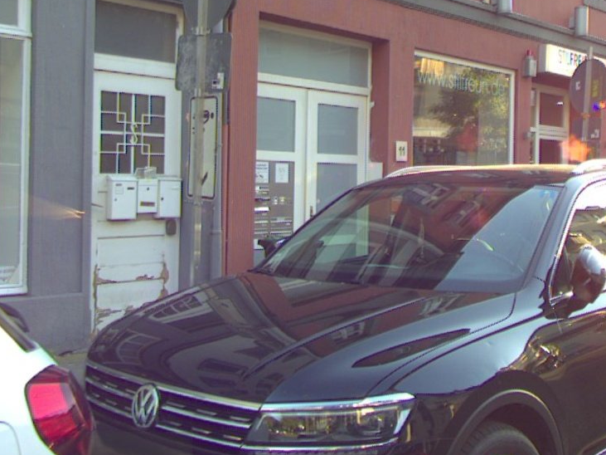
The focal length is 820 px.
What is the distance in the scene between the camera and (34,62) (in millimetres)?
6469

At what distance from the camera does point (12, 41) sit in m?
6.73

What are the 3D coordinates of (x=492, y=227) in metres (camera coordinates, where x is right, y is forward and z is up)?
(1.27, 5.67, 0.00)

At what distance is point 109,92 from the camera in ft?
23.4

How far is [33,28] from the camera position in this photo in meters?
6.45

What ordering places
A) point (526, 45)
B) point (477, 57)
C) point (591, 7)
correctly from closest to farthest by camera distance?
point (477, 57), point (526, 45), point (591, 7)

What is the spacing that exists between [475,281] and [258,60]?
4.13m

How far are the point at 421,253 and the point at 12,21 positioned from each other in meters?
4.01

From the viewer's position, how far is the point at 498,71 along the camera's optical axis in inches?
481

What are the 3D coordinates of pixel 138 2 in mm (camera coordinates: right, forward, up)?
(-1490, 7270, 1955)

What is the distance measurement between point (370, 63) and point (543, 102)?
596 cm

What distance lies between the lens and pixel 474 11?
10.9m

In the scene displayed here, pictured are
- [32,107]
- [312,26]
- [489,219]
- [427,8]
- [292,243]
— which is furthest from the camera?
[427,8]

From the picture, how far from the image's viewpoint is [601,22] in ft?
45.1

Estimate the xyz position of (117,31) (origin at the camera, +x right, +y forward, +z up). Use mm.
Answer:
(-2036, 8783, 2053)

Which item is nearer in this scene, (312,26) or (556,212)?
(556,212)

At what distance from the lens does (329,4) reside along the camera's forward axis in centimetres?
888

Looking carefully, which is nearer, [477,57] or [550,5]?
[477,57]

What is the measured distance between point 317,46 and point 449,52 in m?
2.30

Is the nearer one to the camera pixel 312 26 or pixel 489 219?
pixel 489 219

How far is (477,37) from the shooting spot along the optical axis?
11080 mm

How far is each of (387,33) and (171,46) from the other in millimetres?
2905

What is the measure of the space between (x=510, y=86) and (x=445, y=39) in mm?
1945
